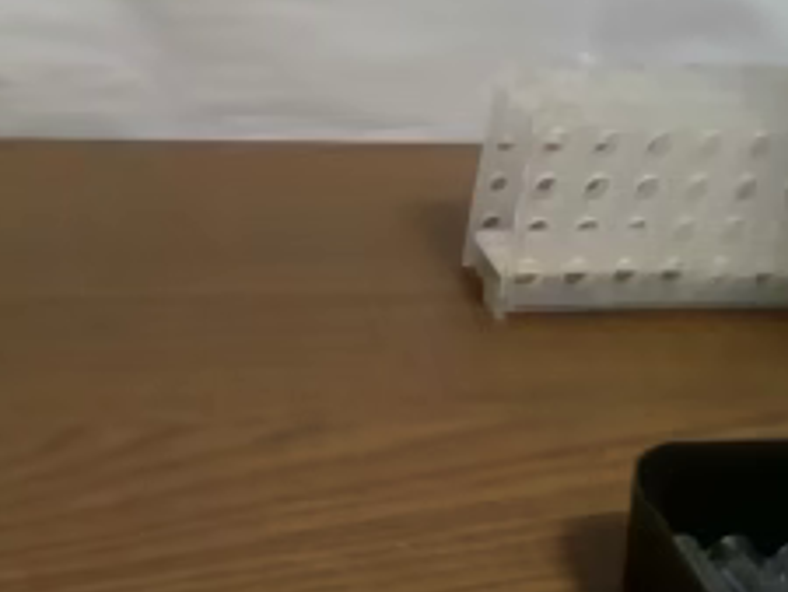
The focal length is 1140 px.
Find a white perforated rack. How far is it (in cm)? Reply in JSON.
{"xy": [684, 187], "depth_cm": 45.8}
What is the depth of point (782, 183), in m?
0.461
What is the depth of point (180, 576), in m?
0.342
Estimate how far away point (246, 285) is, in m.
0.492
